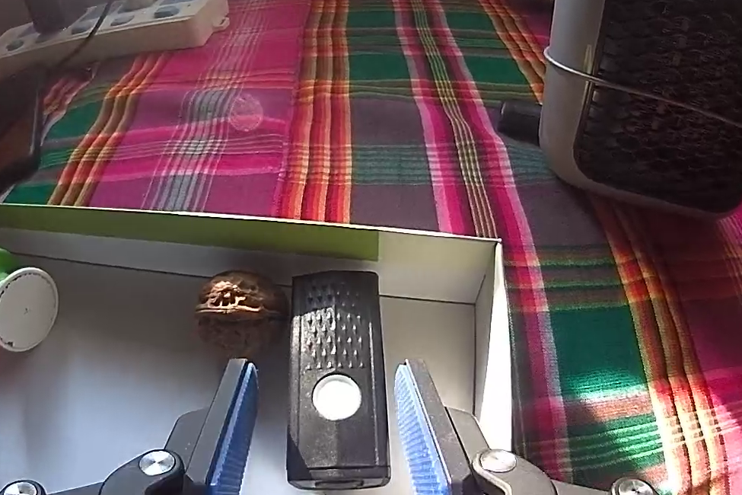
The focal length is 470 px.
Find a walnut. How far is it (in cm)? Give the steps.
Location: (242, 309)
Opposite edges: (200, 291), (278, 333)
Apparent span = sqrt((278 - 200)^2 + (333 - 291)^2) = 89 px
True span: about 2.8 cm
Distance from the camera = focal length * true span / apparent span = 470 * 2.8 / 89 = 14.8 cm
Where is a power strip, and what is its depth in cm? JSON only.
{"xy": [183, 17], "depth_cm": 29.9}
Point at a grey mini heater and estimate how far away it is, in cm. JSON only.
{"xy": [682, 34], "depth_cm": 11.8}
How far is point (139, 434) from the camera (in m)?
0.14
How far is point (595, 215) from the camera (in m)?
0.18
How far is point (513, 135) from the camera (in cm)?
22.2
